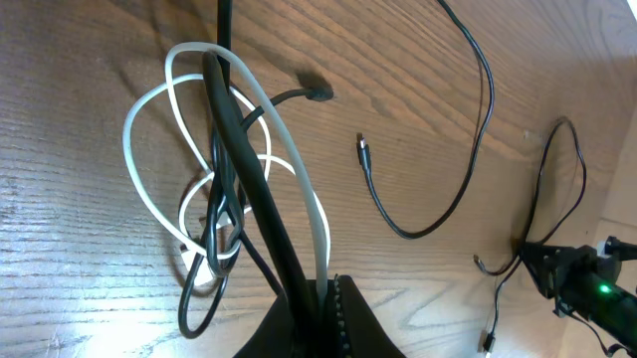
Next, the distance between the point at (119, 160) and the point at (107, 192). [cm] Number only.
1.9
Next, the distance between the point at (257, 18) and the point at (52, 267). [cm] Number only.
19.0
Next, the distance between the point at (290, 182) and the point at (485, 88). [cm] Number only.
27.8
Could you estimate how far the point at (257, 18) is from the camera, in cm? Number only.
21.1
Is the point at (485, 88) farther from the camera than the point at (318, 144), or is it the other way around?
point at (485, 88)
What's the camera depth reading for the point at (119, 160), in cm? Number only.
18.3
